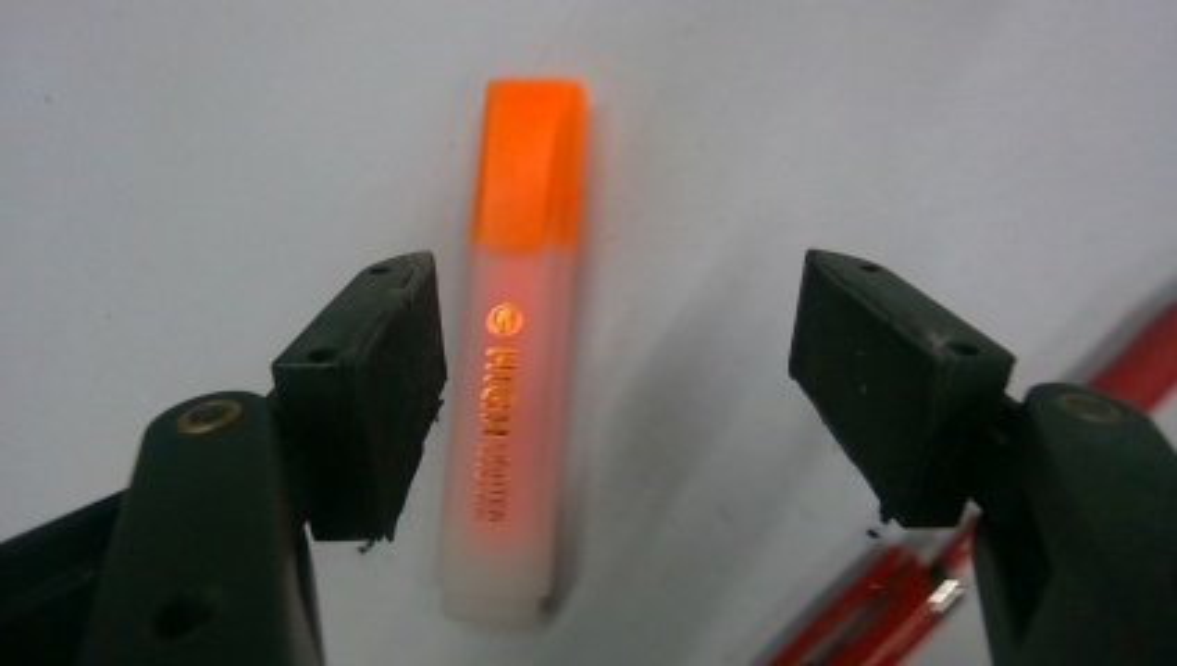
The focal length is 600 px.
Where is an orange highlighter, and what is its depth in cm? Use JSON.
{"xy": [517, 326], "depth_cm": 13.0}
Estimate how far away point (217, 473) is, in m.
0.06
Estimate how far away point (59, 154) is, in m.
0.17
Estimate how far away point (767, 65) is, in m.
0.14
